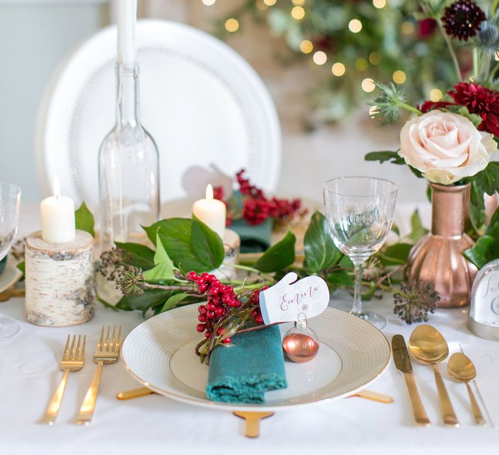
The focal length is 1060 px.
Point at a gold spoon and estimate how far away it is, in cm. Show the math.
Location: (433, 355)
Endpoints: (422, 325), (453, 425)
Apparent size = sqrt((453 - 422)^2 + (425 - 325)^2) = 105 px
Physical size: about 10.8 cm
Depth = focal length * physical size / apparent size = 1060 * 10.8 / 105 = 109.0 cm
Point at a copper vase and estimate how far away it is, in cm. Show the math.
Location: (445, 249)
Endpoints: (444, 307), (446, 187)
Apparent size = sqrt((446 - 444)^2 + (307 - 187)^2) = 120 px
Physical size: about 13.8 cm
Depth = focal length * physical size / apparent size = 1060 * 13.8 / 120 = 121.9 cm
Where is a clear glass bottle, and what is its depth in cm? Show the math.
Location: (127, 168)
Endpoints: (126, 241), (130, 63)
Apparent size = sqrt((130 - 126)^2 + (241 - 63)^2) = 178 px
Physical size: about 22.1 cm
Depth = focal length * physical size / apparent size = 1060 * 22.1 / 178 = 131.6 cm
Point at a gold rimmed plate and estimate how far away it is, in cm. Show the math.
Location: (306, 381)
Endpoints: (123, 359), (388, 361)
Apparent size = sqrt((388 - 123)^2 + (361 - 359)^2) = 265 px
Physical size: about 26.4 cm
Depth = focal length * physical size / apparent size = 1060 * 26.4 / 265 = 105.6 cm
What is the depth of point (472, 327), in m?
1.16
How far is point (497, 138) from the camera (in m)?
1.16
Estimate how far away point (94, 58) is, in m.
1.73
